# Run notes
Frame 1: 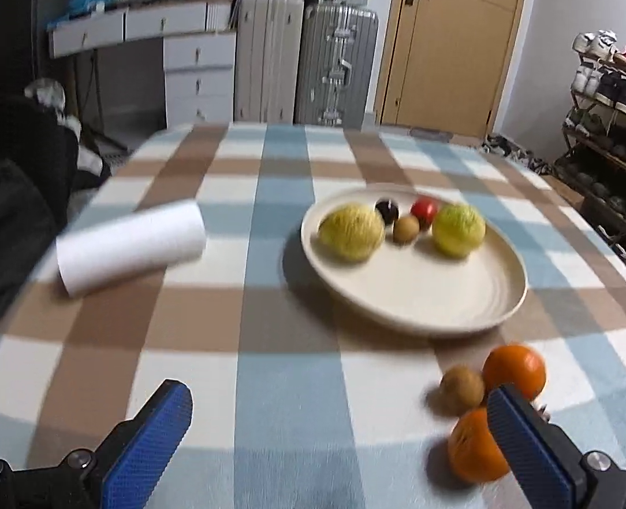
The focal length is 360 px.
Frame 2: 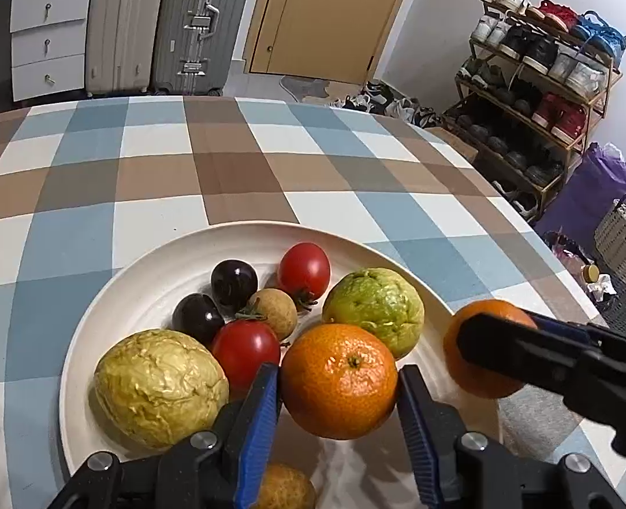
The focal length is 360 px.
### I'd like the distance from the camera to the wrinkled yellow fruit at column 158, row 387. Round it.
11 cm

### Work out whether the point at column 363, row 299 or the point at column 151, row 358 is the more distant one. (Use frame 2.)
the point at column 363, row 299

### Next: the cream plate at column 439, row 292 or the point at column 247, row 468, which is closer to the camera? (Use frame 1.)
the point at column 247, row 468

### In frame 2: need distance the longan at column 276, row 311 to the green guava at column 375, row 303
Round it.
5 cm

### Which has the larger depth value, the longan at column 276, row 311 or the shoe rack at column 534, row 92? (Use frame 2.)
the shoe rack

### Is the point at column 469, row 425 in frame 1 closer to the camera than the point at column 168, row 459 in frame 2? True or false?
false

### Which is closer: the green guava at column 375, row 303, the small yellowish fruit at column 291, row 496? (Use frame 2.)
the small yellowish fruit

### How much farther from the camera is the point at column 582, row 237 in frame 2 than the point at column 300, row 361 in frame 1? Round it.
96 cm

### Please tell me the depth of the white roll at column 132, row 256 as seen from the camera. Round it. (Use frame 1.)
28 cm

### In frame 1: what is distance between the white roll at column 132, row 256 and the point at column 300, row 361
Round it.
17 cm

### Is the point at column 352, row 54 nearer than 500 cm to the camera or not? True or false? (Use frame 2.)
true

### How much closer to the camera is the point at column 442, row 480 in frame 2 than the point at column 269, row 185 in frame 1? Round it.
40 cm

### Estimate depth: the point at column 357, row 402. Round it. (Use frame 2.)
11 cm

